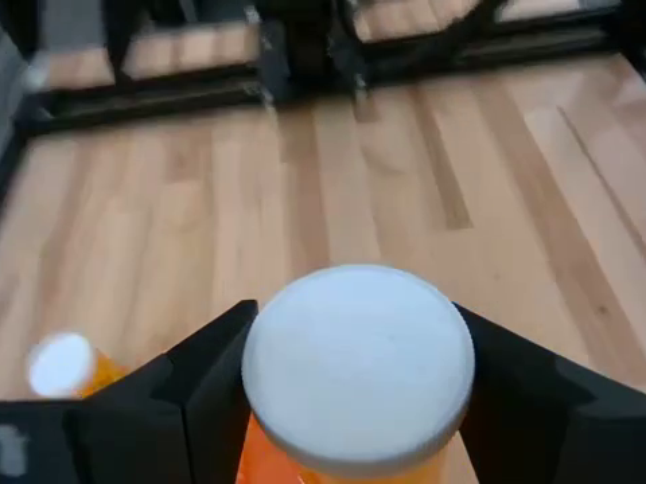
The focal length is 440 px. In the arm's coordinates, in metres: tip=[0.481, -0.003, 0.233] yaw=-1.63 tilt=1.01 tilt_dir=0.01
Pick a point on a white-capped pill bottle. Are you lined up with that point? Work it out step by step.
White-capped pill bottle: at (358, 352)
Going straight down, the gripper lands at: (351, 321)
Gap right in the image ≈ 0.001 m
Gap up in the image ≈ -0.017 m
Image right, in the arm's axes = (cos(yaw), sin(yaw)) = (cos(-1.63), sin(-1.63)) = (-0.059, -0.998)
Image up, in the arm's axes = (-sin(yaw), cos(yaw)) = (0.998, -0.059)
Move = gap right * image right + gap up * image up = 0.001 * (-0.059, -0.998) + (-0.017) * (0.998, -0.059) = (-0.017, 0.000) m
Goal = tip + move = (0.481, -0.003) + (-0.017, 0.000) = (0.464, -0.003) m
Length of the move = sqrt((-0.017)^2 + 0.000^2) = 0.017 m
Lined up (within 0.02 m)? 0.017 < 0.02, so yes
